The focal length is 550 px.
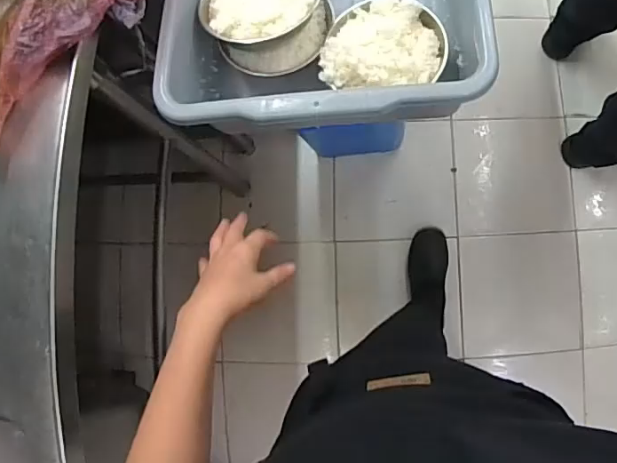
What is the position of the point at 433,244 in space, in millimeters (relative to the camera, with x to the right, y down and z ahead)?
(288, 30, 1243)

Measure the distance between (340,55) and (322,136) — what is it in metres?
0.51

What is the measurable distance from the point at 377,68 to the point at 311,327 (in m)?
0.76

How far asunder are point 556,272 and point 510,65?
562 millimetres

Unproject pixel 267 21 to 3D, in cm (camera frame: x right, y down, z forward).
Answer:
(-6.3, -27.2, 68.6)

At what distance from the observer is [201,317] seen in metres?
0.47

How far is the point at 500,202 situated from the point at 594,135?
0.28 meters

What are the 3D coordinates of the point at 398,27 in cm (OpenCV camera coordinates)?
(11.3, -27.0, 68.3)

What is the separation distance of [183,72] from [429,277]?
74.6cm

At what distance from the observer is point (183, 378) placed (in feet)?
1.43

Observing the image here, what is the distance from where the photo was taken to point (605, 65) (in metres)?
1.22

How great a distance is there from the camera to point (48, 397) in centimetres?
54.0

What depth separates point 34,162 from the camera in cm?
57.6

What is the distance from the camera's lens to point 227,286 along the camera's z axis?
1.632 ft

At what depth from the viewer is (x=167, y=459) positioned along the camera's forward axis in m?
0.40

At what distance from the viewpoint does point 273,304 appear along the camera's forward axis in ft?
4.29

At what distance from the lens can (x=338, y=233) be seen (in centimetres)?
130.5
